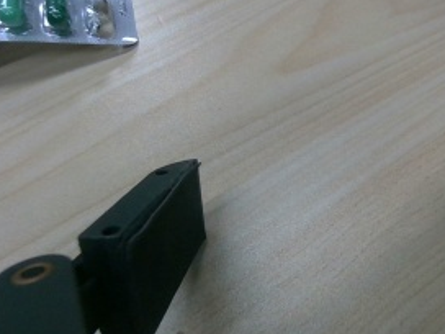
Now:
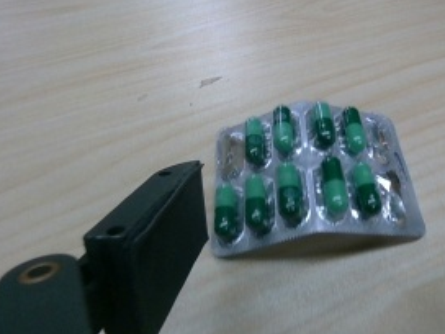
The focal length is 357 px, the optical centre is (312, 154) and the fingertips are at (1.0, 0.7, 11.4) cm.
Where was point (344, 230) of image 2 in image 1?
[26, 39]
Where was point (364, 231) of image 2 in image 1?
[53, 41]
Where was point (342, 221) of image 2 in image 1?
[26, 33]
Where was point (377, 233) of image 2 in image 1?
[70, 42]
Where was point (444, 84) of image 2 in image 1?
out of view
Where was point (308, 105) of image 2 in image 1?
out of view
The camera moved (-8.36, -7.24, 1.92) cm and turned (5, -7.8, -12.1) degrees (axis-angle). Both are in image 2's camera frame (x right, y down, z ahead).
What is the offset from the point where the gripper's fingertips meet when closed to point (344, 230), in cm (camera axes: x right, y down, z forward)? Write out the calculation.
Match in image 1: (26, 39)
Lens distortion: small
Corrected for the turn = (26, 39) rotated by (-5, 7.8, 12.1) degrees = (128, 35)
Disparity in x = 128 - 344 = -216 px
Pixels from centre = 128 - 312 = -184 px
Depth = (focal length * move right - pixels from centre * move ahead) / disparity = (357 * (-8.36) - (-184) * 1.92) / (-216) = (-2984.52 - (-353.28)) / (-216) = -2631.24 / (-216) = 12.2 cm
Right of the camera = (x - centre x) * depth / focal length = (344 - 312) * 12.2 / 357 = 1.1 cm
Down from the camera = (y - centre y) * depth / focal length = (230 - 154) * 12.2 / 357 = 2.6 cm
From the fingertips = (right, down, depth) - fingertips = (1.1, 2.6, 12.2) - (1.0, 0.7, 11.4) = (0.1, 1.9, 0.8) cm
Between the fingers? no
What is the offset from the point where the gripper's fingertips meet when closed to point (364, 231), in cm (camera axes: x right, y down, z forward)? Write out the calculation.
Match in image 1: (53, 41)
Lens distortion: small
Corrected for the turn = (53, 41) rotated by (-5, 7.8, 12.1) degrees = (149, 40)
Disparity in x = 149 - 364 = -215 px
Pixels from centre = 149 - 312 = -163 px
Depth = (focal length * move right - pixels from centre * move ahead) / disparity = (357 * (-8.36) - (-163) * 1.92) / (-215) = (-2984.52 - (-312.96)) / (-215) = -2671.56 / (-215) = 12.4 cm
Right of the camera = (x - centre x) * depth / focal length = (364 - 312) * 12.4 / 357 = 1.8 cm
Down from the camera = (y - centre y) * depth / focal length = (231 - 154) * 12.4 / 357 = 2.7 cm
From the fingertips = (right, down, depth) - fingertips = (1.8, 2.7, 12.4) - (1.0, 0.7, 11.4) = (0.8, 2.0, 1.0) cm
Between the fingers? no
